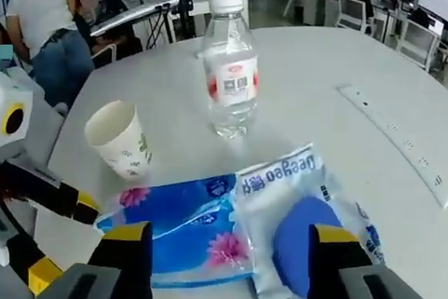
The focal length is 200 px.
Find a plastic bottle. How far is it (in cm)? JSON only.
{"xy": [230, 58], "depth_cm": 17.2}
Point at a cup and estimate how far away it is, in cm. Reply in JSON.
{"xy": [124, 146], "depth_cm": 17.2}
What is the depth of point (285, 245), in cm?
14.8
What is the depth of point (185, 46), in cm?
54.0
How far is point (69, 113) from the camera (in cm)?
35.9
